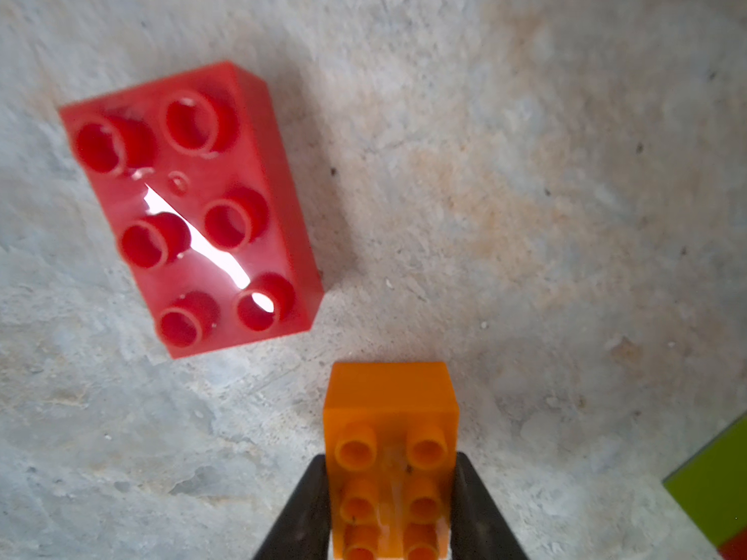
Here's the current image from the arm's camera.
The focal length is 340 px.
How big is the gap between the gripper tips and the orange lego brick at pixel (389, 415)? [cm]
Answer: 2.6 centimeters
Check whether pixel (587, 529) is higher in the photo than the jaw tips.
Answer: no
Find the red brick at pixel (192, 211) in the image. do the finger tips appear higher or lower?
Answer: lower
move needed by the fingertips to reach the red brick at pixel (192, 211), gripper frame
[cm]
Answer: left by 3.6 centimeters / up by 6.9 centimeters / back by 0.1 centimeters
